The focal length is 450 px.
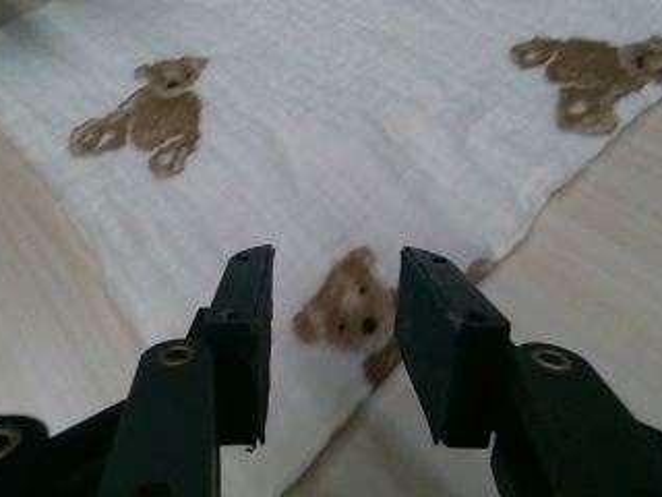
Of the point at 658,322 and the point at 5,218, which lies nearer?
the point at 658,322

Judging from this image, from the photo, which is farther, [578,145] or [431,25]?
[431,25]

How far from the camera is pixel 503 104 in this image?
200mm

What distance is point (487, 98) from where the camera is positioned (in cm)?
20.3

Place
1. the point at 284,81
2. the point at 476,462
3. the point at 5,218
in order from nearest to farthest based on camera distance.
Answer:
the point at 476,462
the point at 5,218
the point at 284,81

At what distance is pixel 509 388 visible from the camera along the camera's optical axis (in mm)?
68

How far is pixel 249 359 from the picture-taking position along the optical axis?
0.070 meters

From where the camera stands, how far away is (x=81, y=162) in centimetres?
19.2

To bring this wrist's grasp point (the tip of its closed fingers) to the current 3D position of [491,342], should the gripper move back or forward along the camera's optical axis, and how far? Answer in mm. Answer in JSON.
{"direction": "back", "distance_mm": 41}

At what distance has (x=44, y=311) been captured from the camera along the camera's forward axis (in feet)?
0.505

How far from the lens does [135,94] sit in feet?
0.704

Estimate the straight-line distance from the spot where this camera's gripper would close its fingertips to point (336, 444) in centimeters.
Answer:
5.3

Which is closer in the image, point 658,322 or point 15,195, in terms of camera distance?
point 658,322

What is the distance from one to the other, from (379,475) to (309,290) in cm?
6.0

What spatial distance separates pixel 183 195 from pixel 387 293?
0.298ft

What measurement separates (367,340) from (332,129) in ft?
0.314

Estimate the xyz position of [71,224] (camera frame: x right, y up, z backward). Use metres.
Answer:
(-0.105, 0.010, -0.174)

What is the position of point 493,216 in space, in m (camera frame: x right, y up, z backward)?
(0.059, 0.012, -0.170)

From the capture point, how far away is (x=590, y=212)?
170mm

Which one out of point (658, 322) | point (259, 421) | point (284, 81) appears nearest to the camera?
point (259, 421)

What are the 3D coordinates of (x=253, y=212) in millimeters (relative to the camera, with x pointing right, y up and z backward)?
(-30, 14, -173)

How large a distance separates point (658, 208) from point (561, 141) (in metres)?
0.041

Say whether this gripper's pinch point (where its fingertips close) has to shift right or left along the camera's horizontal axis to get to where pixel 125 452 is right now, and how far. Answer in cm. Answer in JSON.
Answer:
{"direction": "left", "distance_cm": 2.2}

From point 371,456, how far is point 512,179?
0.115 metres

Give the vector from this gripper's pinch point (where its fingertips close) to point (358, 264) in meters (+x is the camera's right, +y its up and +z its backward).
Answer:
(0.011, 0.001, -0.048)

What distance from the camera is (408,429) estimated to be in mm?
132

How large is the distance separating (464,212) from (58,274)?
154 millimetres
